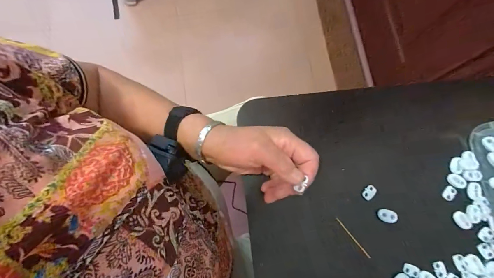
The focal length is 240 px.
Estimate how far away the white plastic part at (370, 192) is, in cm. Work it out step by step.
Endpoints: (374, 187), (363, 198)
True size ~ 2.0 cm
Size in the image = sqrt((374 - 363)**2 + (198 - 187)**2) = 16 px
Depth = focal length * true size / size in the image = 240 * 2.0 / 16 = 30.0 cm
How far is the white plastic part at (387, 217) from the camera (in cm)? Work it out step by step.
Endpoints: (377, 212), (398, 219)
True size ~ 2.7 cm
Size in the image = sqrt((398 - 377)**2 + (219 - 212)**2) = 22 px
Depth = focal length * true size / size in the image = 240 * 2.7 / 22 = 29.5 cm
